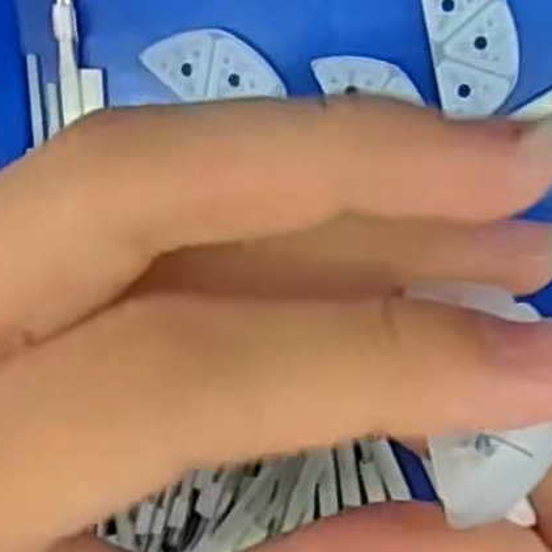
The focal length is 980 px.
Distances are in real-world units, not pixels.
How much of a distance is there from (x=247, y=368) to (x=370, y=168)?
0.088 feet

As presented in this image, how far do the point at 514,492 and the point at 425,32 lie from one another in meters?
0.131

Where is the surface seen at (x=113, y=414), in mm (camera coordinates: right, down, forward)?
(-17, 15, 106)

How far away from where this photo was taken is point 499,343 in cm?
11.0

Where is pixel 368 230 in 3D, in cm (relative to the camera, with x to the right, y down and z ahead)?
(1.4, -0.7, 14.4)

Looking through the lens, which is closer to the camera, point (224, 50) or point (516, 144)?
point (516, 144)

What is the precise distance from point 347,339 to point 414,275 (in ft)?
0.131

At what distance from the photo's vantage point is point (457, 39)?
0.222m

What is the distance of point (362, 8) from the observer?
0.225 meters

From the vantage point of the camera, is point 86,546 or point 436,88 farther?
point 436,88

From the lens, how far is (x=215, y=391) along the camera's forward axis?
105 mm

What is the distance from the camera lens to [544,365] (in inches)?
4.34

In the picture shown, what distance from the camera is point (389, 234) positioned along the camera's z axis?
145 mm

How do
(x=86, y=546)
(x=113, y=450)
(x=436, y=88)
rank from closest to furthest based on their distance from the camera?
(x=113, y=450)
(x=86, y=546)
(x=436, y=88)

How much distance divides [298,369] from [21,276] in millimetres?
36

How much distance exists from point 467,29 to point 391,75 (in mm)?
20

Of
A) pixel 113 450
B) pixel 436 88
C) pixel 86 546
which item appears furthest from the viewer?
pixel 436 88

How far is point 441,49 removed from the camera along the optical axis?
22.3 cm

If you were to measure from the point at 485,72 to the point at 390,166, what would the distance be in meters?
0.122

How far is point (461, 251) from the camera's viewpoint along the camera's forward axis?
5.76 inches

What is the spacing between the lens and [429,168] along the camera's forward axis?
11.2 cm

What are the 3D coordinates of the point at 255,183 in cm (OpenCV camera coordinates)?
(-0.2, -1.1, 11.2)

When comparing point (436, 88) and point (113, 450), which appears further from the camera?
point (436, 88)
